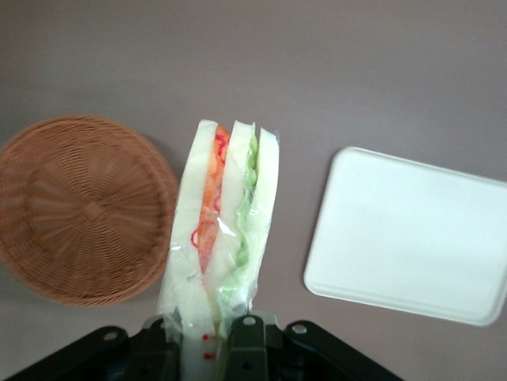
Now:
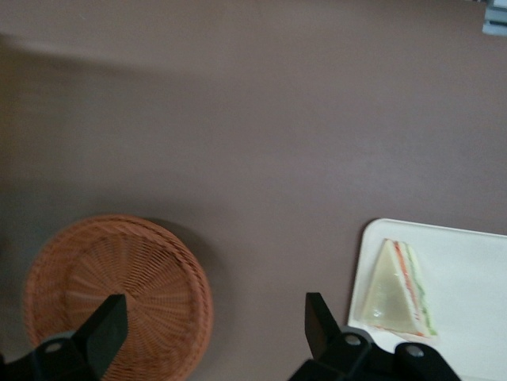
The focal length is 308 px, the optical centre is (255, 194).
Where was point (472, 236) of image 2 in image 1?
[432, 172]
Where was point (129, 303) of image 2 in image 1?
[95, 212]
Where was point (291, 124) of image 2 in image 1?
[273, 44]
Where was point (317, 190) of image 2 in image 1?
[292, 115]
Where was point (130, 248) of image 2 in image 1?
[99, 156]
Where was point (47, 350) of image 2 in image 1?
on the gripper
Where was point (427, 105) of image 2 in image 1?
[406, 39]
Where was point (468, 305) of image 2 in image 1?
[421, 236]
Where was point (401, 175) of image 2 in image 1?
[374, 107]
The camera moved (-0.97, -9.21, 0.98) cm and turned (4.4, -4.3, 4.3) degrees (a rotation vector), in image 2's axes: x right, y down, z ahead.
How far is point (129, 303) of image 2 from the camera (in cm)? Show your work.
Match in image 1: (95, 212)
Lens distortion: small
Without the rotation = (95, 212) rotated by (-4.4, 4.3, -4.3) degrees = (125, 246)
Shift in y = 246 − 303 = -57 px
Pixels from centre = 246 − 194 = 52 px
Depth = (focal length × move down − pixels from centre × move ahead) / shift = (308 × (-9.21) − 52 × 0.98) / (-57) = (-2836.68 − 50.96) / (-57) = -2887.64 / (-57) = 50.7 cm
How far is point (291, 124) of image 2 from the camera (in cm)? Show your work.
Match in image 1: (273, 44)
Lens distortion: small
Without the rotation = (273, 44) rotated by (-4.4, 4.3, -4.3) degrees = (285, 70)
Shift in y = 70 − 124 = -54 px
Pixels from centre = 70 − 194 = -124 px
Depth = (focal length × move down − pixels from centre × move ahead) / shift = (308 × (-9.21) − (-124) × 0.98) / (-54) = (-2836.68 − (-121.52)) / (-54) = -2715.16 / (-54) = 50.3 cm
